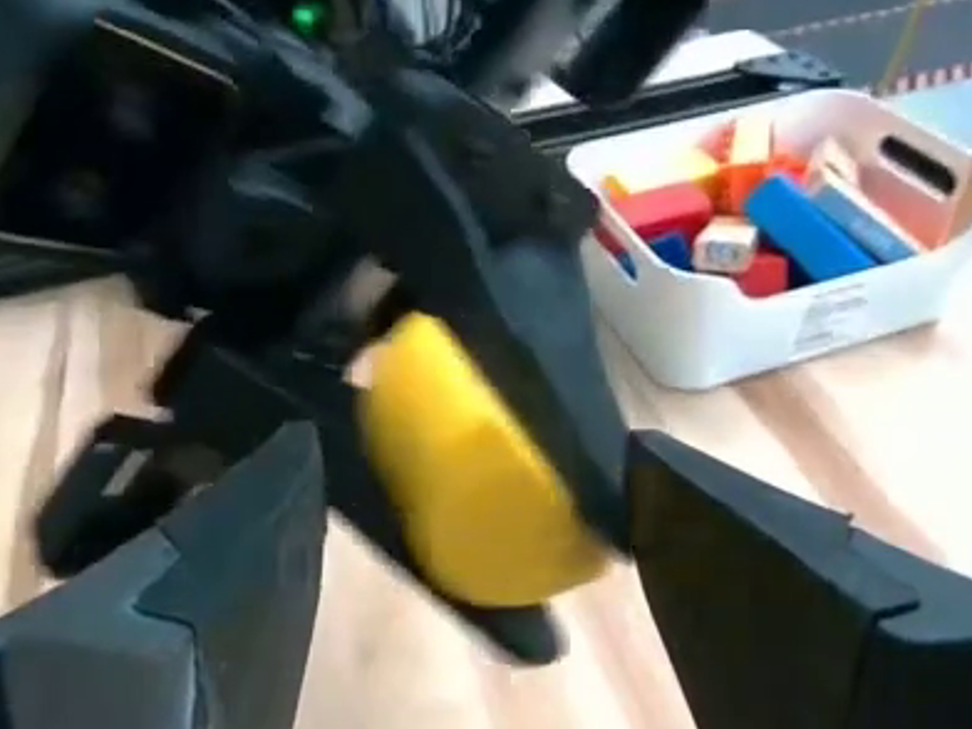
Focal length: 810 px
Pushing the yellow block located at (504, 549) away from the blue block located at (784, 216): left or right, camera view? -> left
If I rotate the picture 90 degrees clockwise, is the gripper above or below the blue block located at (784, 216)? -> above
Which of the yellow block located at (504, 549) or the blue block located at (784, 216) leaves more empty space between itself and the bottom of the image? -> the blue block
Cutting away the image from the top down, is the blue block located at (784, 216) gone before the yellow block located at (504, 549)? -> yes
